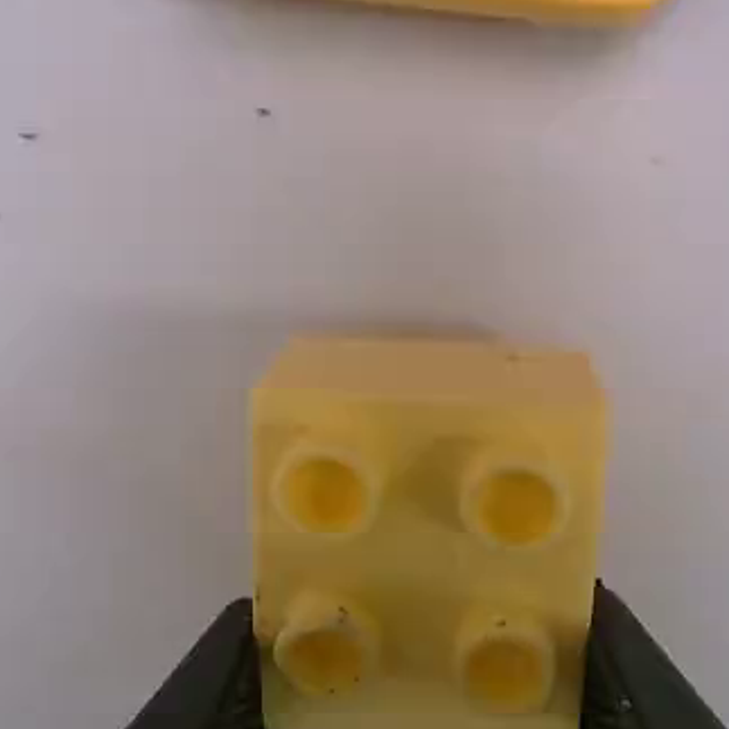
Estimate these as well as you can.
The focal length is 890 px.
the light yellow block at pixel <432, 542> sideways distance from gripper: Right: 0.1 centimeters
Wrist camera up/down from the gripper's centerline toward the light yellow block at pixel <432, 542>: Up
